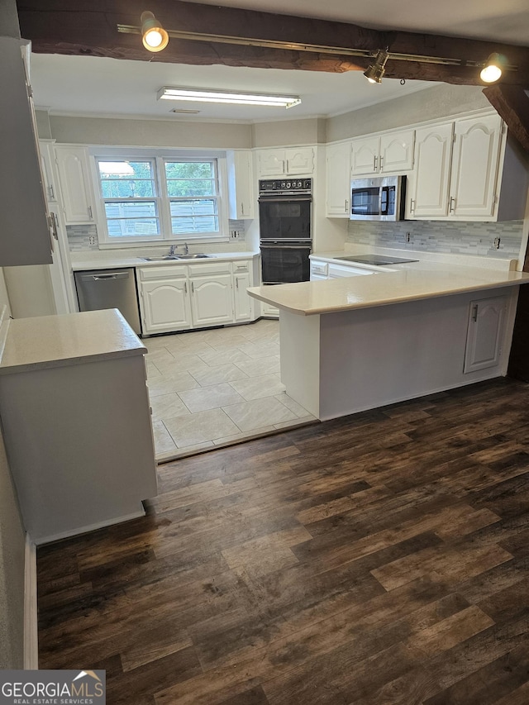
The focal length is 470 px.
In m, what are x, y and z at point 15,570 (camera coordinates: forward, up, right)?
(1.64, -0.77, -0.88)

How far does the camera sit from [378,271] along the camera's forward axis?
14.6 ft

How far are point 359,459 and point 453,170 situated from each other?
2538 millimetres

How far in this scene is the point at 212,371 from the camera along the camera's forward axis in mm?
4293

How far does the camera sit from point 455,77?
9.52 feet

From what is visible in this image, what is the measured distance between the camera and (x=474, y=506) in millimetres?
2373

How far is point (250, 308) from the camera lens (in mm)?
5906

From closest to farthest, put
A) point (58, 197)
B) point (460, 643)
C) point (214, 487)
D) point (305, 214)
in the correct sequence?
point (460, 643) < point (214, 487) < point (58, 197) < point (305, 214)

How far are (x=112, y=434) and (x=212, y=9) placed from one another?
2079mm

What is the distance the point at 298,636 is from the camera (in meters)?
1.69

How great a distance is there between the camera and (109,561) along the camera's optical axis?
2068mm

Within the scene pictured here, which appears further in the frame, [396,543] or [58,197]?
[58,197]

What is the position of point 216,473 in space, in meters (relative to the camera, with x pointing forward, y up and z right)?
(2.71, -0.70, -0.28)

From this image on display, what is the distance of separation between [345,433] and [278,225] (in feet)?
10.8

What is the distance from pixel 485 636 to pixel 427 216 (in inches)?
132

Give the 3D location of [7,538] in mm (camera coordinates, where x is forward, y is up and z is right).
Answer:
(1620, -648, -894)

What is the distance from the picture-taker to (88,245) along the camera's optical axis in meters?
5.45

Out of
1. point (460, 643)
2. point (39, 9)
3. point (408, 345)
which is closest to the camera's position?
point (460, 643)

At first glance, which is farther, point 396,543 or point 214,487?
point 214,487

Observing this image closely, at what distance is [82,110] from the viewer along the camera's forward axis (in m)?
4.81

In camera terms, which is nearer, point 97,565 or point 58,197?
point 97,565

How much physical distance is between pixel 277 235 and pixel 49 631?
4768 millimetres

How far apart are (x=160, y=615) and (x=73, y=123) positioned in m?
4.94
